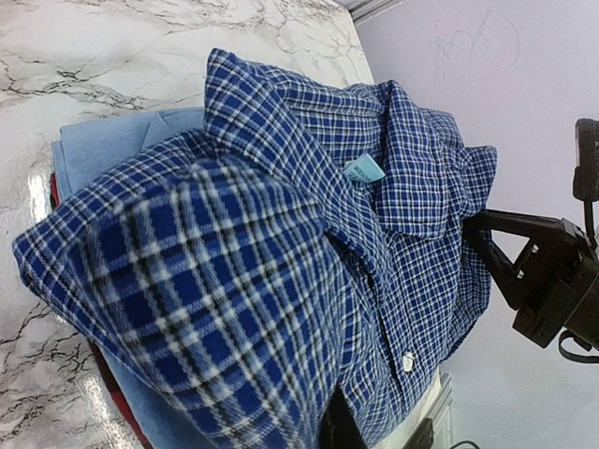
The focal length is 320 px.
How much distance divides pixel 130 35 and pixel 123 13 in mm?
24

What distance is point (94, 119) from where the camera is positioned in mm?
171

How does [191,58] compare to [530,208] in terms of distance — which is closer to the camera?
[191,58]

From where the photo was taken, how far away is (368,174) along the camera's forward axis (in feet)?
0.529

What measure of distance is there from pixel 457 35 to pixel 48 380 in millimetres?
633

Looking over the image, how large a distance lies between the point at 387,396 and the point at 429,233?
96 mm

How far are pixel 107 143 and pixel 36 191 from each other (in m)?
0.061

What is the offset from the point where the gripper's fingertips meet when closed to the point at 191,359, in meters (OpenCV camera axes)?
(-0.023, -0.028, -0.038)

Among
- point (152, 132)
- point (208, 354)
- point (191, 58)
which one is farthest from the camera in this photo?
point (191, 58)

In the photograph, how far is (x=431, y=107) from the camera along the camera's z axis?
0.466 metres

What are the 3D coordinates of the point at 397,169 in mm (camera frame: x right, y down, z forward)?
(52, -34, 171)

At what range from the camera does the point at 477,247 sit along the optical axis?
0.701 ft

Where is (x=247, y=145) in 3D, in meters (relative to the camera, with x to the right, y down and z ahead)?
(-0.020, -0.029, 0.103)

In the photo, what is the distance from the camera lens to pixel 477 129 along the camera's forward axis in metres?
0.426

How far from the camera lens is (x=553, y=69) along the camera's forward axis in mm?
323

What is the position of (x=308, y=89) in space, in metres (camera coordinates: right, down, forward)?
(0.001, -0.065, 0.136)

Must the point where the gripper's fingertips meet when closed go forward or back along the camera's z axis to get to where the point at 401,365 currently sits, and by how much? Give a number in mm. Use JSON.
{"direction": "forward", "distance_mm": 72}

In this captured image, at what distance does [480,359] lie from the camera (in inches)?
19.31

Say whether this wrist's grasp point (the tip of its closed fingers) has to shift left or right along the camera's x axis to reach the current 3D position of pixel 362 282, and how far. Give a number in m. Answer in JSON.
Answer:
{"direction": "right", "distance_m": 0.026}

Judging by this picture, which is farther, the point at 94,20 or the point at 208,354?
the point at 94,20

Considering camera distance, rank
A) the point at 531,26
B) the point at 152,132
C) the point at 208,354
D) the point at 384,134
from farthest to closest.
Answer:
the point at 531,26 → the point at 384,134 → the point at 152,132 → the point at 208,354

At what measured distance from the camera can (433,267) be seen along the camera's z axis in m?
0.184

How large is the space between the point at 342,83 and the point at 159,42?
9.90 inches

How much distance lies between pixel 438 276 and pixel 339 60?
13.48 inches

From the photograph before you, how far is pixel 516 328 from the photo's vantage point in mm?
169

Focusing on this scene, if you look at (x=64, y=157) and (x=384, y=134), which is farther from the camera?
(x=384, y=134)

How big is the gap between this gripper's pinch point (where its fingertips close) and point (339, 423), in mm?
28
